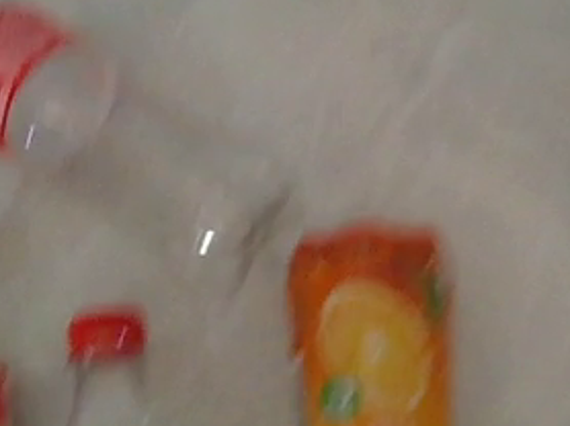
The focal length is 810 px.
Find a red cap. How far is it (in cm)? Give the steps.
Location: (113, 332)
Opposite edges: (68, 338), (146, 329)
Size in pixels = sqrt((146 - 68)**2 + (338 - 329)**2) = 79 px
True size ~ 2.9 cm
Depth = focal length * true size / size in pixels = 810 * 2.9 / 79 = 29.7 cm
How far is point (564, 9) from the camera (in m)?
0.375
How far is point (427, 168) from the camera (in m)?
0.358
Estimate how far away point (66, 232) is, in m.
0.368
